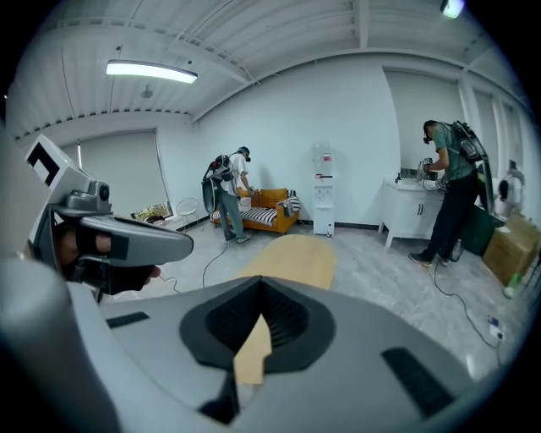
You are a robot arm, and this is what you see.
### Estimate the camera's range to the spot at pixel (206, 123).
About 2.55m.

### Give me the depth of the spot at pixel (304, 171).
About 1.91m.

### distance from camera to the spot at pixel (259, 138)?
About 2.09m.

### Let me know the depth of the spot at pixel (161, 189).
About 2.46m.

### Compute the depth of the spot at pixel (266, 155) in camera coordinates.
About 2.14m.

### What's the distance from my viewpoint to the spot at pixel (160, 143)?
About 2.10m.

